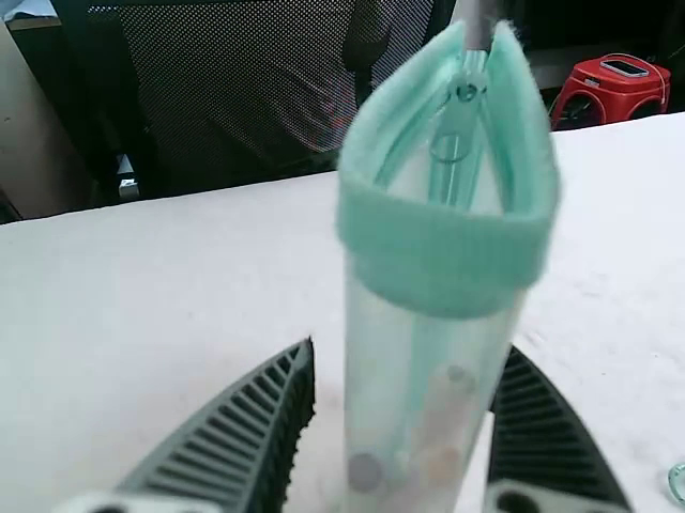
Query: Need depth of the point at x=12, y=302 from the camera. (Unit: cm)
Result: 37.2 cm
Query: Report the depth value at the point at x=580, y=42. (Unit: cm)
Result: 169.9 cm
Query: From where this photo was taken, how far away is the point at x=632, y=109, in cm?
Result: 135.9 cm
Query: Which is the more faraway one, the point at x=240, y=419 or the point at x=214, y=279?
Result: the point at x=214, y=279
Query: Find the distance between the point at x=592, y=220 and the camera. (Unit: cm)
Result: 42.1 cm
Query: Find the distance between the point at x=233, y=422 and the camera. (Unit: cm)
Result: 10.0 cm
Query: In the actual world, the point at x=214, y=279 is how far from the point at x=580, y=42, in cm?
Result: 179.1 cm
